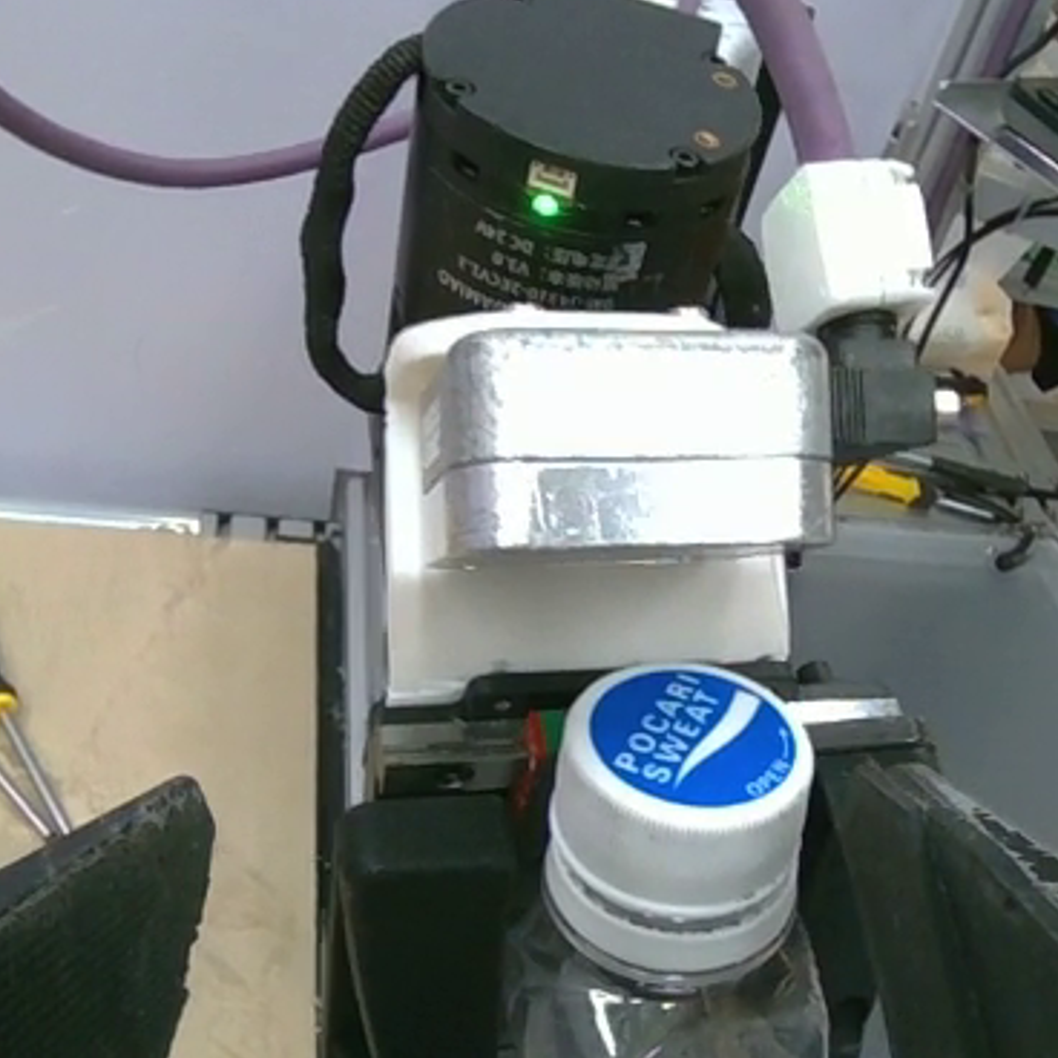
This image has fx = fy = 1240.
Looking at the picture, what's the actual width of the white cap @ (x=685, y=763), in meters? 0.029 meters.
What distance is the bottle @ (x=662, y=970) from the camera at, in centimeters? 15.5 centimeters.
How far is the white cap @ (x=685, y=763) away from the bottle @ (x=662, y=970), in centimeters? 3.1 centimeters.
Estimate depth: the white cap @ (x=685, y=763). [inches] 5.6 inches.
